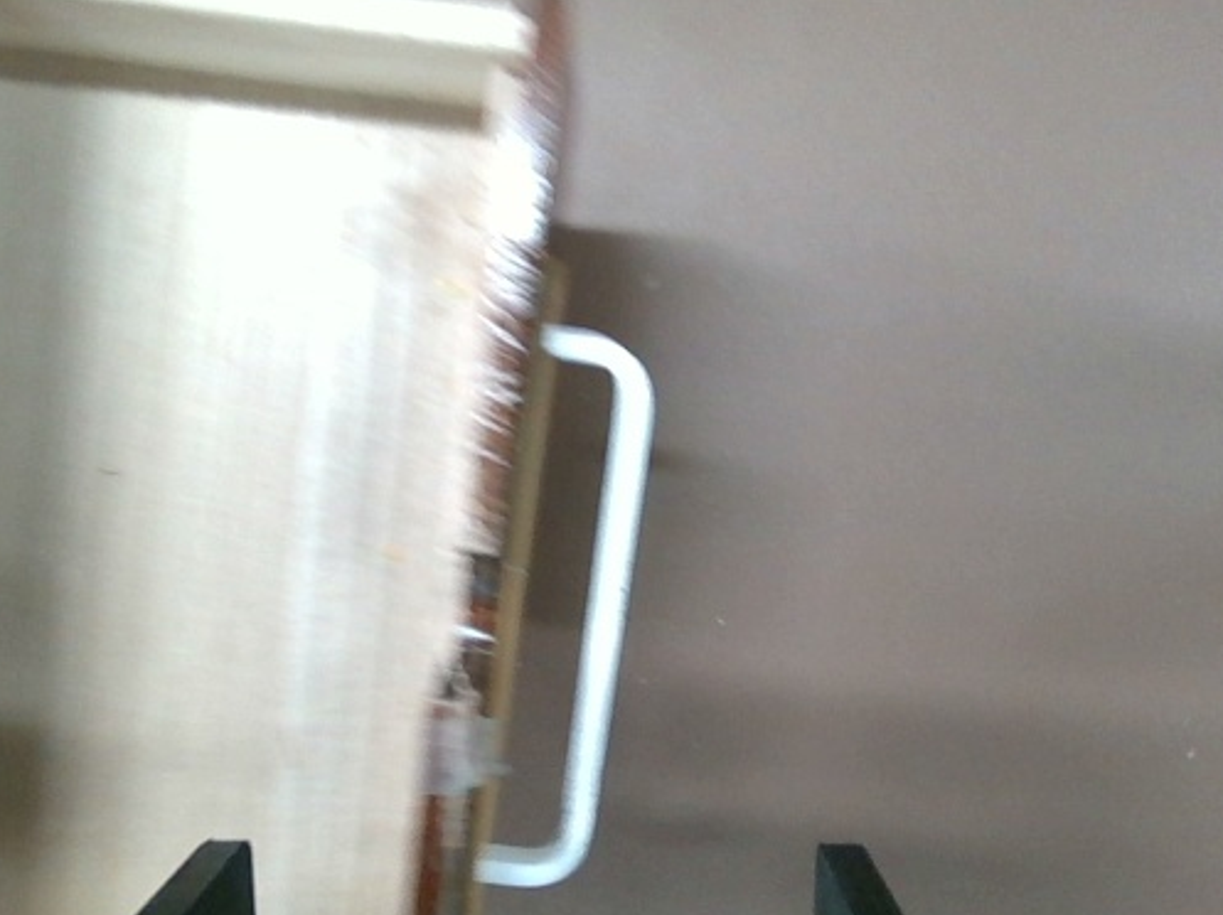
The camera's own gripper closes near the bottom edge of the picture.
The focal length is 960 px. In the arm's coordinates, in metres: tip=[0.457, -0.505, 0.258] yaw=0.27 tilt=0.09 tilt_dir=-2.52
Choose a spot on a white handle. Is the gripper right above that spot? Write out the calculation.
White handle: pixel (522, 867)
Where the gripper would land: (626, 584)
Gap right in the image ≈ -0.023 m
Gap up in the image ≈ -0.058 m
Image right, in the arm's axes = (cos(yaw), sin(yaw)) = (cos(0.27), sin(0.27)) = (0.964, 0.267)
Image up, in the arm's axes = (-sin(yaw), cos(yaw)) = (-0.267, 0.964)
Move = gap right × image right + gap up × image up = -0.023 × (0.964, 0.267) + (-0.058) × (-0.267, 0.964) = (-0.007, -0.062) m
New position = tip + move = (0.457, -0.505) + (-0.007, -0.062) = (0.450, -0.567) m
Length of the move = √((-0.007)² + (-0.062)²) = 0.062 m
Lined up (within 0.02 m)? 0.062 ≥ 0.02, so no
